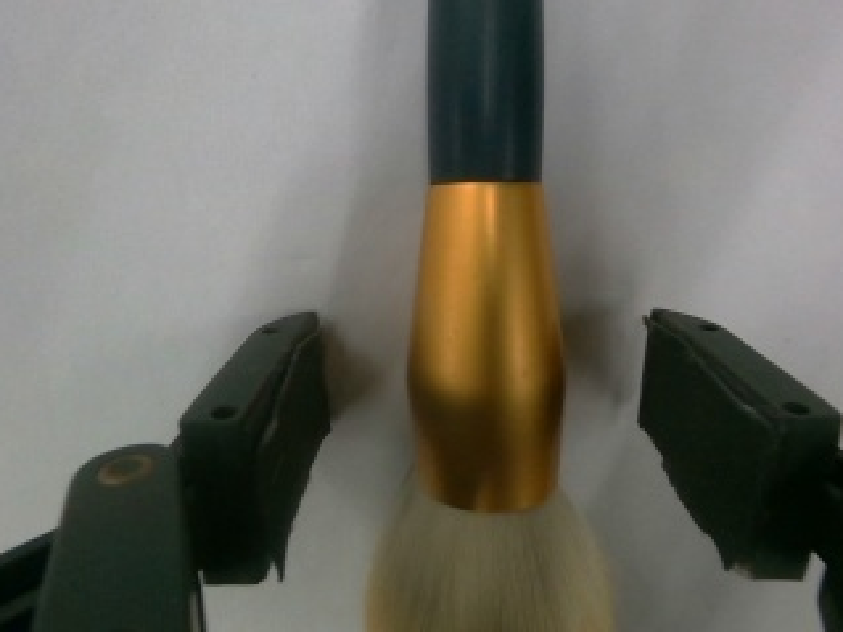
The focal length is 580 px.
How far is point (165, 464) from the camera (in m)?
0.061
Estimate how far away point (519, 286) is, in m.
0.077
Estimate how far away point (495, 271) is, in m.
0.077
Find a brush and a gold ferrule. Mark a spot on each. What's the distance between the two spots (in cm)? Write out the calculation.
Brush: pixel (487, 559), depth ≈ 7.1 cm
Gold ferrule: pixel (484, 353), depth ≈ 7.7 cm
Gap in the image plane ≈ 2.5 cm
Depth gap = 7.7 - 7.1 = 0.6 cm
Distance = sqrt(gap in the image plane^2 + depth gap^2) = sqrt(2.5^2 + 0.6^2) = 2.6 cm
